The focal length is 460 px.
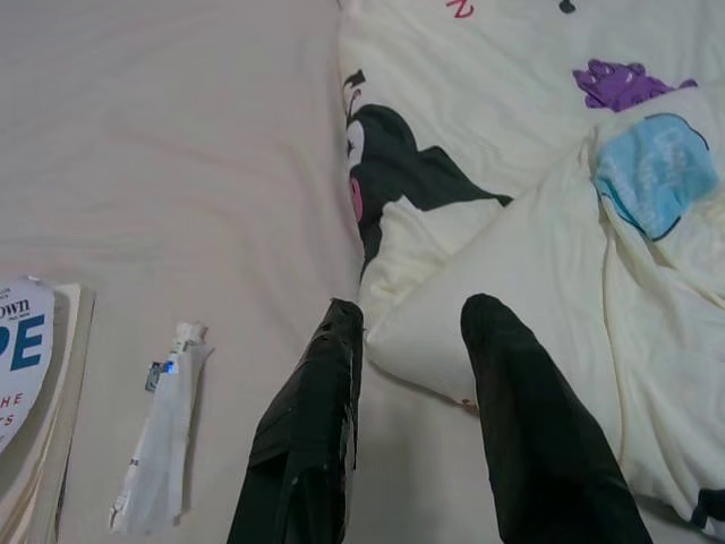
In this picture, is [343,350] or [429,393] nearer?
[343,350]

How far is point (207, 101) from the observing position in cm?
33.0

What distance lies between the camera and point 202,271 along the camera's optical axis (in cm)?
25.9

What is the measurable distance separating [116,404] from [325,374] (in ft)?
0.642

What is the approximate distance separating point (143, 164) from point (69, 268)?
0.083 meters

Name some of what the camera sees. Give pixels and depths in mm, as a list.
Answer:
- small white tube (165, 438): 208 mm

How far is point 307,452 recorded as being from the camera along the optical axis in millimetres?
62

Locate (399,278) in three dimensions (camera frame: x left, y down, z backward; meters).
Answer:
(-0.012, 0.002, -0.215)

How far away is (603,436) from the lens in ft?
0.218

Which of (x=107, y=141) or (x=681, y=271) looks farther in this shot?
(x=107, y=141)

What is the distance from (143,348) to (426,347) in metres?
0.151

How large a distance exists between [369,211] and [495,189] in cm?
6.9

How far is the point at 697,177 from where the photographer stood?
192 mm

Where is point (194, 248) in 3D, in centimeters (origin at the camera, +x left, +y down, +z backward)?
(10.5, -1.5, -26.7)

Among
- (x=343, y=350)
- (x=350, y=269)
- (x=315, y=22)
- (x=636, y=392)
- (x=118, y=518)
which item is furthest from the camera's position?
(x=315, y=22)

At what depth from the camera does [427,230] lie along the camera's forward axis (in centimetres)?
22.8

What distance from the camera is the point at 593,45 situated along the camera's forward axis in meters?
0.305

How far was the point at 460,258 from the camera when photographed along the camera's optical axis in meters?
0.195
